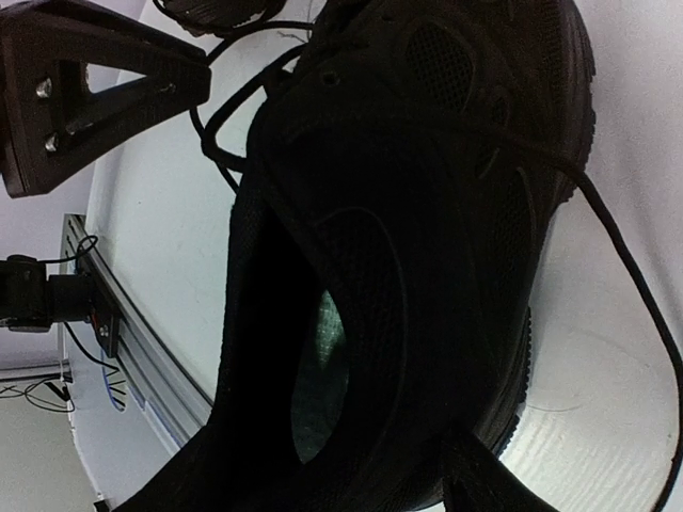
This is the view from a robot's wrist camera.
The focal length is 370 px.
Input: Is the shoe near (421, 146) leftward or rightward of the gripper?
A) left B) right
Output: B) right
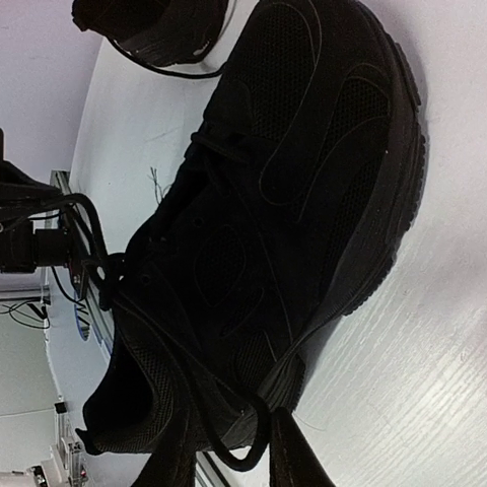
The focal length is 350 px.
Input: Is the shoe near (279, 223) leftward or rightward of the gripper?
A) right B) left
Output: A) right
